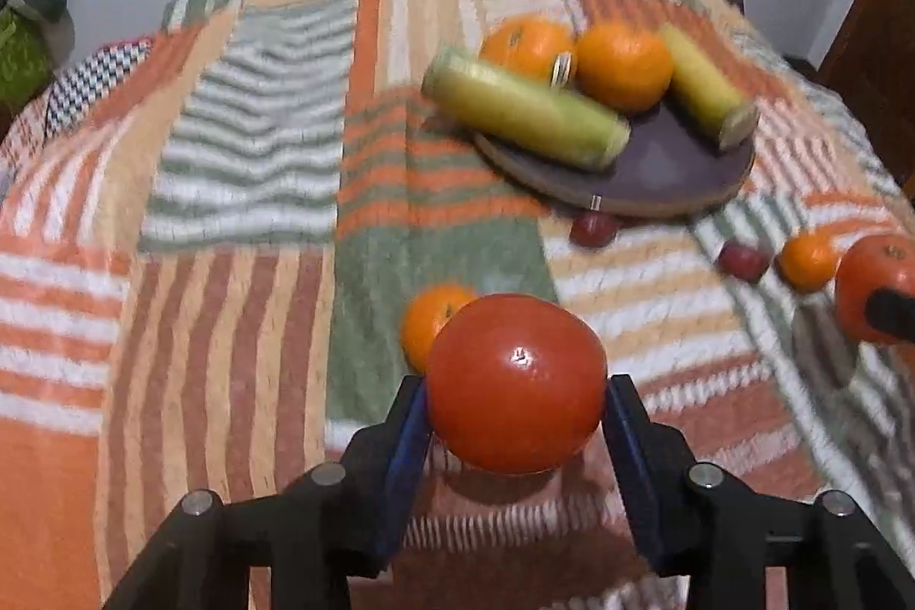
Query: Of the two, the striped cloth and the tomato, which is closest to the camera?
(A) the striped cloth
(B) the tomato
Result: (B) the tomato
Query: Give your best guess for how wide the tomato is.
(A) 5 centimetres
(B) 10 centimetres
Result: (A) 5 centimetres
Query: Please compute the straight-line distance between the tomato at (517, 383) and the striped cloth at (219, 252).
(A) 19 centimetres
(B) 31 centimetres
Result: (A) 19 centimetres
